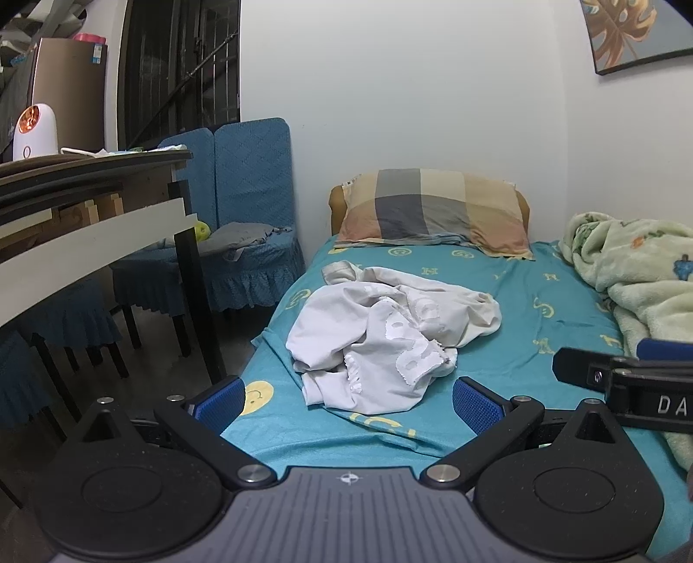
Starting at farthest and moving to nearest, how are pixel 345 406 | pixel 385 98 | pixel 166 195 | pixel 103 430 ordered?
1. pixel 385 98
2. pixel 166 195
3. pixel 345 406
4. pixel 103 430

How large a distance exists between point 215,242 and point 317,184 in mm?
545

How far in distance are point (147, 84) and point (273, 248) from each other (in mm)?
1472

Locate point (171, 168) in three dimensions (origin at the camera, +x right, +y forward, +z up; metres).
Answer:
(-0.484, 0.718, 0.359)

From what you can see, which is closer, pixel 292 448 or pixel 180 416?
pixel 180 416

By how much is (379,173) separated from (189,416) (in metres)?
1.25

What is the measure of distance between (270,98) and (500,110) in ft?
3.37

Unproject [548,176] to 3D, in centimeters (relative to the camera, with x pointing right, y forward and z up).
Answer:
(89.4, 119.1, 57.0)

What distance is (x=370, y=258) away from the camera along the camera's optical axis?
937 mm

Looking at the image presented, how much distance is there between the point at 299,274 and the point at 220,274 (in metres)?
0.35

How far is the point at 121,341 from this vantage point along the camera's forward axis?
4.236ft

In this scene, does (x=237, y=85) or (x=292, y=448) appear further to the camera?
(x=237, y=85)

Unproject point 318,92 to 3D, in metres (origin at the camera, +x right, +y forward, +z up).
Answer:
(-0.145, 1.204, 0.923)

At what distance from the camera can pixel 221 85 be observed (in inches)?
50.02

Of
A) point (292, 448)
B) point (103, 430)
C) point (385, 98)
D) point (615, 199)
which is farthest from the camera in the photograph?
point (385, 98)

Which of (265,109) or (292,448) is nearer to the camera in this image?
(292,448)

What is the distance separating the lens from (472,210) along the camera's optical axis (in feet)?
3.57

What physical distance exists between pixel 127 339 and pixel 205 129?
3.514 feet

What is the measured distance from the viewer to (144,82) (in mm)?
1292

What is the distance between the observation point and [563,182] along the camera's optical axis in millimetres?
1187

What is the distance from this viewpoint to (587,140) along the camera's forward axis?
3.136ft

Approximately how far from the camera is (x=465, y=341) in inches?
18.41

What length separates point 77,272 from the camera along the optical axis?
41.7 centimetres
